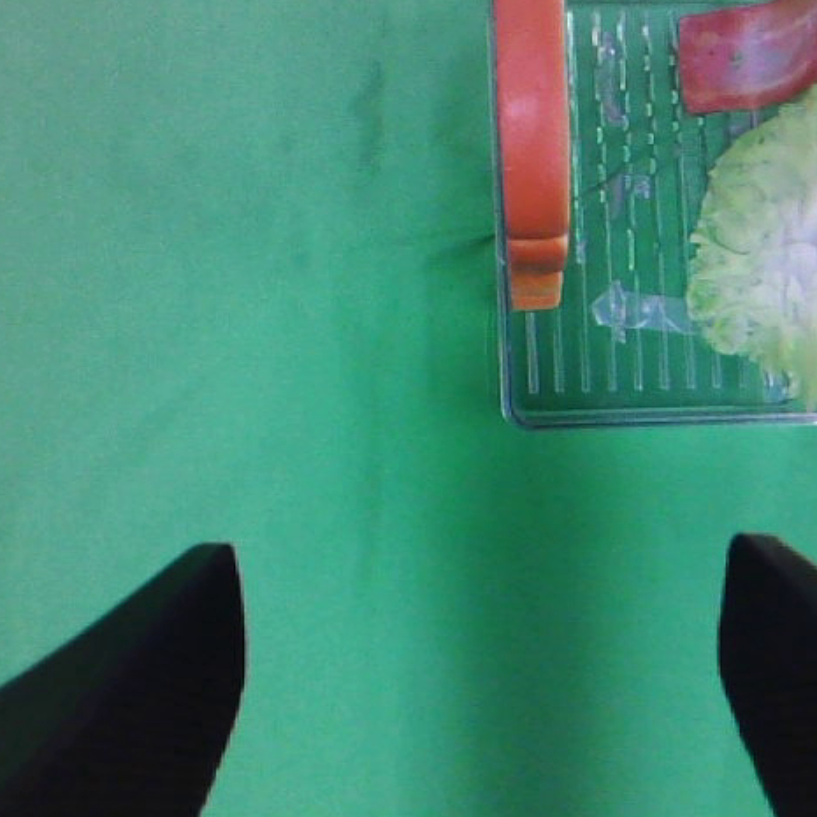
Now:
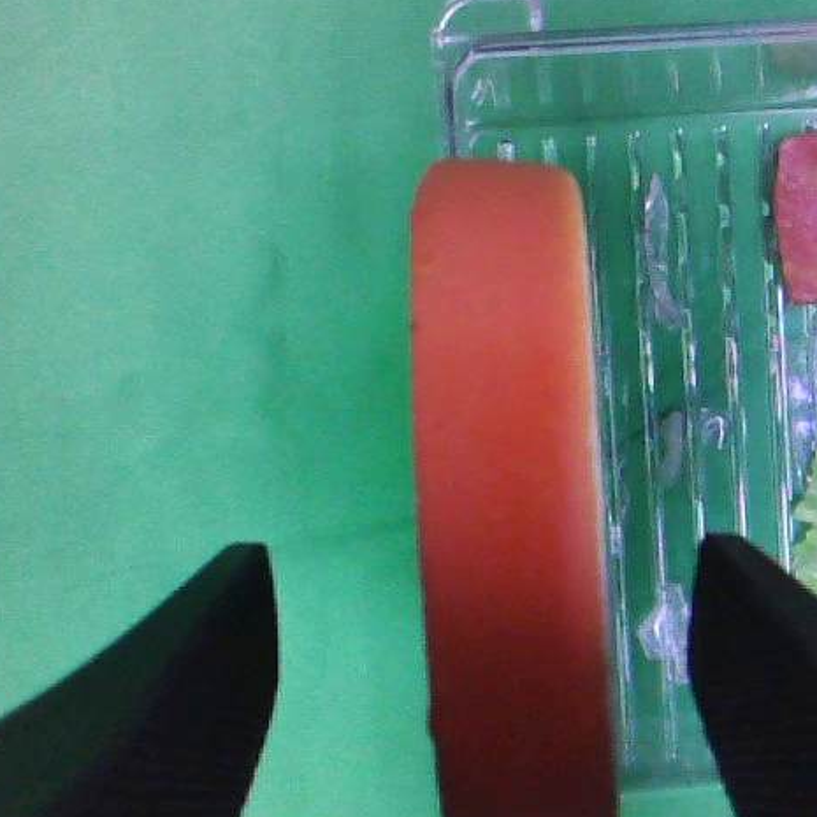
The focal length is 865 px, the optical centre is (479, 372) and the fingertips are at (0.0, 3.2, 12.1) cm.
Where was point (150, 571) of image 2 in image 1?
[292, 258]
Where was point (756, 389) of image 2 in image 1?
[666, 166]
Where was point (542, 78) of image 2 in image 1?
out of view
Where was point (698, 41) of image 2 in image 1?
out of view
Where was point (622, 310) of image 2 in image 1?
[586, 114]
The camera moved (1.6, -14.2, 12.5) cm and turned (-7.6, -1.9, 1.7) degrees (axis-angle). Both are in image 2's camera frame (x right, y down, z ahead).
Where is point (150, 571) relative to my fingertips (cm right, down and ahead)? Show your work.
In image 1: (292, 258)
Lens distortion: small
Without the rotation = (292, 258) rotated by (7.6, 1.9, -1.7) degrees = (312, 145)
Parallax in y = 145 - 571 = -426 px
Pixels from centre = 145 - 372 = -227 px
Depth = (focal length * move down - pixels from centre * move ahead) / parallax = (865 * (-14.2) - (-227) * 12.5) / (-426) = (-12283 - (-2837.5)) / (-426) = -9445.5 / (-426) = 22.2 cm
Right of the camera = (x - centre x) * depth / focal length = (150 - 479) * 22.2 / 865 = -8.4 cm
Down from the camera = (y - centre y) * depth / focal length = (571 - 372) * 22.2 / 865 = 5.1 cm
From the fingertips = (right, down, depth) - fingertips = (-8.4, 5.1, 22.2) - (0.0, 3.2, 12.1) = (-8.4, 1.9, 10.1) cm
Between the fingers? no
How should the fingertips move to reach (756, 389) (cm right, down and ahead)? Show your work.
In image 1: (666, 166)
Lens distortion: small
Without the rotation = (666, 166) rotated by (7.6, 1.9, -1.7) degrees = (697, 32)
Parallax in y = 32 - 389 = -357 px
Pixels from centre = 32 - 372 = -340 px
Depth = (focal length * move down - pixels from centre * move ahead) / parallax = (865 * (-14.2) - (-340) * 12.5) / (-357) = (-12283 - (-4250)) / (-357) = -8033 / (-357) = 22.5 cm
Right of the camera = (x - centre x) * depth / focal length = (756 - 479) * 22.5 / 865 = 7.2 cm
Down from the camera = (y - centre y) * depth / focal length = (389 - 372) * 22.5 / 865 = 0.4 cm
From the fingertips = (right, down, depth) - fingertips = (7.2, 0.4, 22.5) - (0.0, 3.2, 12.1) = (7.2, -2.8, 10.4) cm
Between the fingers? no
